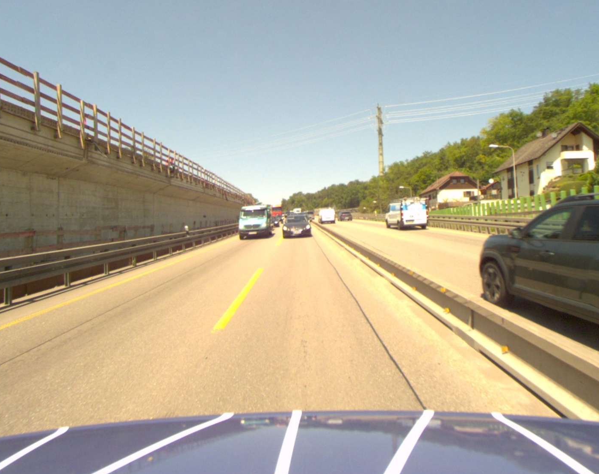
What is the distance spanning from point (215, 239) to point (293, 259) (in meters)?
16.6

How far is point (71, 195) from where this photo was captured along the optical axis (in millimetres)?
15516

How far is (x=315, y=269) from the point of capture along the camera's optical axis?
1149 centimetres

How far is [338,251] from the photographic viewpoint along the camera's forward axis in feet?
53.3

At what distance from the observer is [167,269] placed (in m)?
13.3

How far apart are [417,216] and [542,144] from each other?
47.8 metres

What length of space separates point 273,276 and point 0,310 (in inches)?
234

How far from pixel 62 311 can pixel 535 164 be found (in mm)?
64298

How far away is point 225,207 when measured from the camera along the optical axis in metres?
51.9

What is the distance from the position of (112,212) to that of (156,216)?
5.91 metres

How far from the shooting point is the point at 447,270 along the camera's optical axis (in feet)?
35.1

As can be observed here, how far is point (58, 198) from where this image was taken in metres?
14.8

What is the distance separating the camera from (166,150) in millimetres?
23632

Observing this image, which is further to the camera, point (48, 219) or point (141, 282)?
point (48, 219)

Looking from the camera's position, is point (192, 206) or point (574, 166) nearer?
point (192, 206)

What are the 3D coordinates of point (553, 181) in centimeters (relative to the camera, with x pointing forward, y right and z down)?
(5499, 3588, -788)

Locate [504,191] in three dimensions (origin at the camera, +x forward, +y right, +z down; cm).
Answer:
(6671, 3515, -796)

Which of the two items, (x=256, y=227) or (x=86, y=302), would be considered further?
(x=256, y=227)

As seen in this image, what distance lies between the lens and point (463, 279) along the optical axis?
929 cm

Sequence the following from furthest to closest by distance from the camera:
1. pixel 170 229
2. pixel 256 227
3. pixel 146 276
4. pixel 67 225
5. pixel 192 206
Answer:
pixel 192 206
pixel 256 227
pixel 170 229
pixel 67 225
pixel 146 276

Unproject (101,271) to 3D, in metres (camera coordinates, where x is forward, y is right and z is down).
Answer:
(12.79, -6.50, 1.10)

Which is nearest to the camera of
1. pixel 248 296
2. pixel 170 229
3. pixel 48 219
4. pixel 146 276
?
pixel 248 296

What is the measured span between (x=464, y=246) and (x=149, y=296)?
12.5 metres
